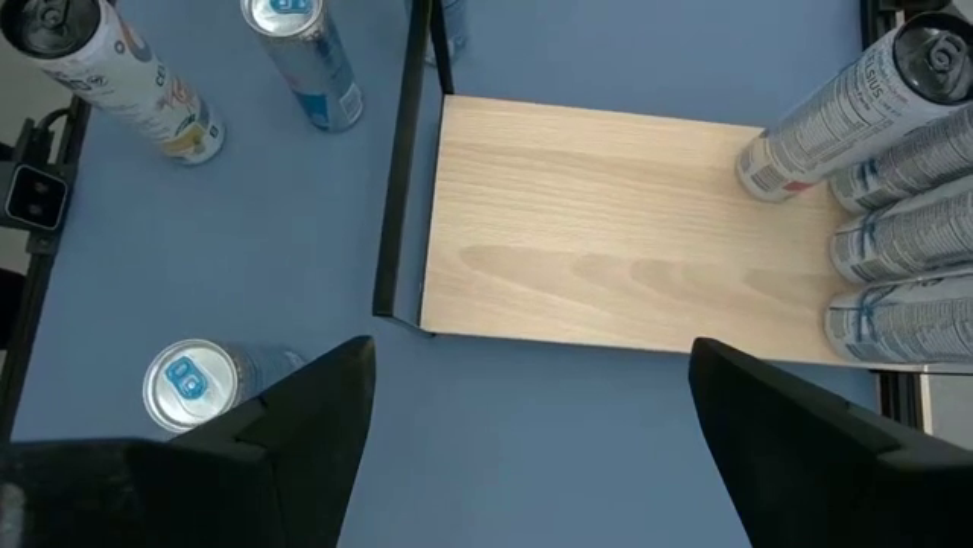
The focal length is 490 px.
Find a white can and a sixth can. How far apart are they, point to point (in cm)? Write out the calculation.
White can: at (906, 241), depth ≈ 33.5 cm
Sixth can: at (309, 37), depth ≈ 32.2 cm
Gap across the image ≈ 42.7 cm
Depth gap = 33.5 − 32.2 = 1.3 cm
Distance = √(gap across the image² + depth gap²) = √(42.7² + 1.3²) = 42.7 cm
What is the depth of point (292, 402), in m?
0.072
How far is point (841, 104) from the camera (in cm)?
29.5
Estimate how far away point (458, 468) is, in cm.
38.9
